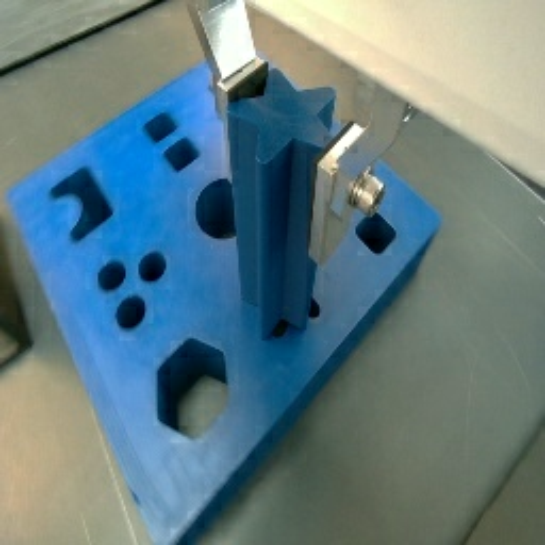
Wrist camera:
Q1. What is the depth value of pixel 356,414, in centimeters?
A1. Somewhere near 22.7 centimeters.

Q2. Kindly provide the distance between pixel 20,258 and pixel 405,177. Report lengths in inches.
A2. That's roughly 13.8 inches.

